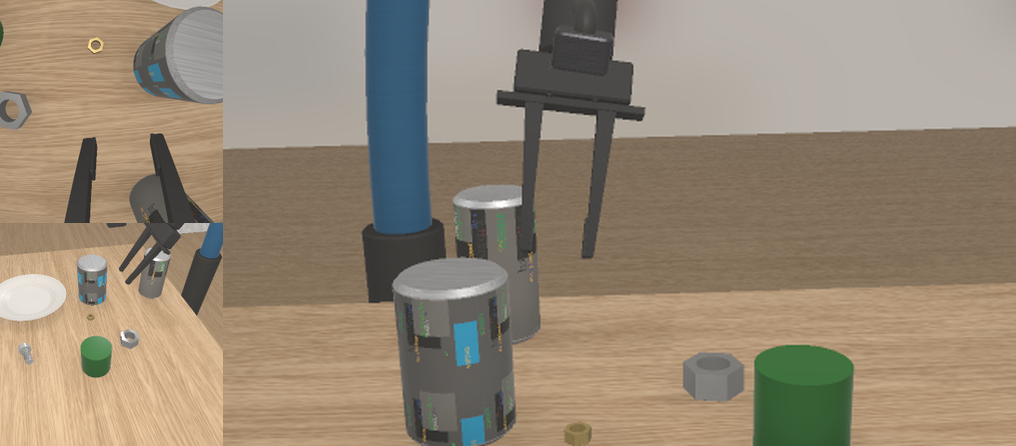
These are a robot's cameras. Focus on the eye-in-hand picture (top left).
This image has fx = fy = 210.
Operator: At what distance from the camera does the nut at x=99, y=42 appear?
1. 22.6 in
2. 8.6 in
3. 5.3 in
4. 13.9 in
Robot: 2
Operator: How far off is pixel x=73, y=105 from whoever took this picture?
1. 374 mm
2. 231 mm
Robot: 2
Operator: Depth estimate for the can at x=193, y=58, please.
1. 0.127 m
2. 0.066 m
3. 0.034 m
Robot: 1
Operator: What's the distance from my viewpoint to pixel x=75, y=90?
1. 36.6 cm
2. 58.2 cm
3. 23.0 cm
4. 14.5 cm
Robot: 3
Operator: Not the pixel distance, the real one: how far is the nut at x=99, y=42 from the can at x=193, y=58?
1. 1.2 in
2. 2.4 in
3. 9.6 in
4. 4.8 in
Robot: 4
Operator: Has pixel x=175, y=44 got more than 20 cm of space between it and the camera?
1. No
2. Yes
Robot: 1
